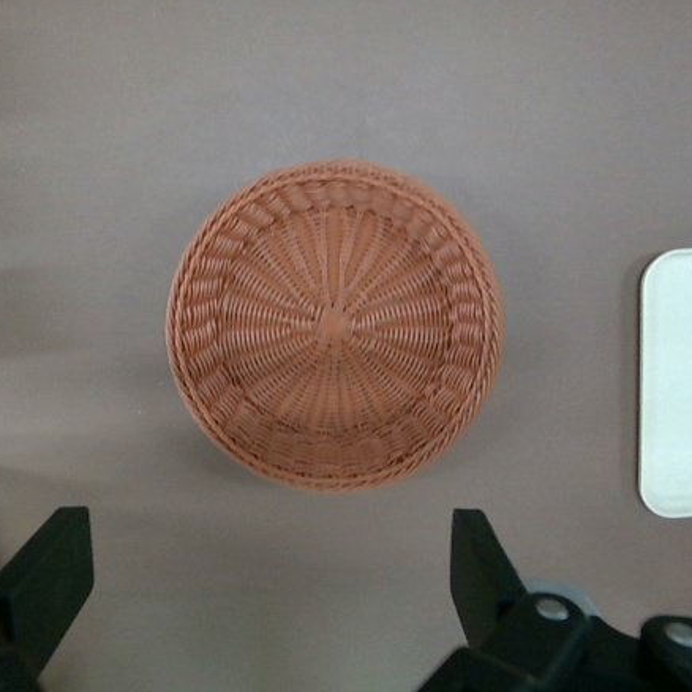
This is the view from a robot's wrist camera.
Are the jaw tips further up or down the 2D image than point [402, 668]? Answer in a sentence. The jaw tips are further up in the 2D image.
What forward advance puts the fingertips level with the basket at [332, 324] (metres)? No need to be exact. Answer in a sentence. Looking down the gripper's axis, the fingertips are behind the basket at [332, 324] by 0.41m.
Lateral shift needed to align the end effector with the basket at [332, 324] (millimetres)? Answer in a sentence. The side offset from the fingertips to the basket at [332, 324] works out to 24mm to the right.
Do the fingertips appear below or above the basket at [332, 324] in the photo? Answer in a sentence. In the photo, the fingertips are below the basket at [332, 324].
